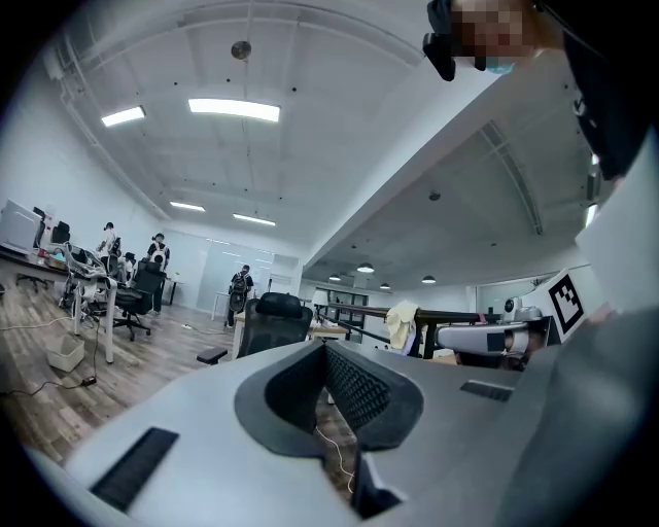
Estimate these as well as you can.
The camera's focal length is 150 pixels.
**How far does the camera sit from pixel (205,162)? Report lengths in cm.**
Around 279 centimetres

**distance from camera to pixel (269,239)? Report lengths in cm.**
Around 501 centimetres

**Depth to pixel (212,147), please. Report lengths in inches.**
Around 96 inches

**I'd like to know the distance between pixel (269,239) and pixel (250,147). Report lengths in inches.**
Around 116 inches

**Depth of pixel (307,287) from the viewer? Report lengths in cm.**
Around 644 centimetres

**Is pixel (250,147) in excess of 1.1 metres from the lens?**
Yep

